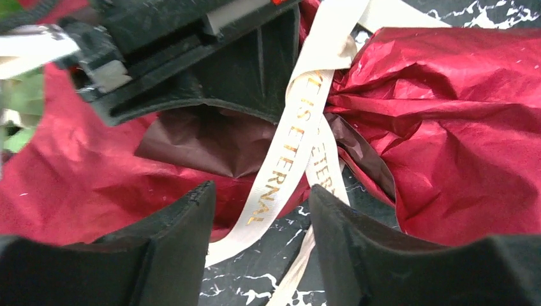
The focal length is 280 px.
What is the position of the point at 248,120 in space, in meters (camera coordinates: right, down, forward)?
(-0.012, -0.024, 0.187)

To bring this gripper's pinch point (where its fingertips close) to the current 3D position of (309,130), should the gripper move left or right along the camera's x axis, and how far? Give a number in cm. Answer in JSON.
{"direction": "right", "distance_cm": 2.7}

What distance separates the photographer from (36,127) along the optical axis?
0.591 feet

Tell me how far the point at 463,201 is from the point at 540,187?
3.0cm

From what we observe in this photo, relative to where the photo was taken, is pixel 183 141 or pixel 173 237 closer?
pixel 173 237

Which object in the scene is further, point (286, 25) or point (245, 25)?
point (286, 25)

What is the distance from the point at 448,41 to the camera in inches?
5.38

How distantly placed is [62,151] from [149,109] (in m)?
0.11

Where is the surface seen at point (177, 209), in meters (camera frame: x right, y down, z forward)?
(-0.032, 0.020, 0.101)

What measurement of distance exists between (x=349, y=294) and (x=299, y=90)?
0.327ft

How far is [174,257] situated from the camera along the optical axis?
0.08m

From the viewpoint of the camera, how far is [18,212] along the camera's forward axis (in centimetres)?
14.7

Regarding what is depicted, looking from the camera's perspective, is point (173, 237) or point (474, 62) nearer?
point (173, 237)

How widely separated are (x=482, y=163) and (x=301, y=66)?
0.10 meters

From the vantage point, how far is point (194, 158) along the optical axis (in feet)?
0.54

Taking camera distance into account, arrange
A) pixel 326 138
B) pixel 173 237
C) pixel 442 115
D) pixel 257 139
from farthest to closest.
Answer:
pixel 257 139, pixel 326 138, pixel 442 115, pixel 173 237

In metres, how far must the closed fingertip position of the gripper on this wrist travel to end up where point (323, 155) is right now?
0.04

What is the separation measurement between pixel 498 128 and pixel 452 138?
1.9 cm

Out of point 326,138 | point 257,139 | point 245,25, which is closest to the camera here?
point 245,25

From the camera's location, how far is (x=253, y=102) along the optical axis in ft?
0.51

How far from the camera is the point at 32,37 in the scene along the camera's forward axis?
85 mm

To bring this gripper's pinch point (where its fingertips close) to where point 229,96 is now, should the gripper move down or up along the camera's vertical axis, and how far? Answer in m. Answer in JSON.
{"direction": "up", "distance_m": 0.048}

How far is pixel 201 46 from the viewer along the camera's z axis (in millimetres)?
107

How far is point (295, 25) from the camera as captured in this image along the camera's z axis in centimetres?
13.5

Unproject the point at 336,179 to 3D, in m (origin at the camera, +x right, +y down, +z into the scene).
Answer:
(0.044, 0.015, 0.172)

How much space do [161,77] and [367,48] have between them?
10.7cm

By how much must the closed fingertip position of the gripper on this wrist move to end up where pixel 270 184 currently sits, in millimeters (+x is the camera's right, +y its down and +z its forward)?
(5, -2, 1)
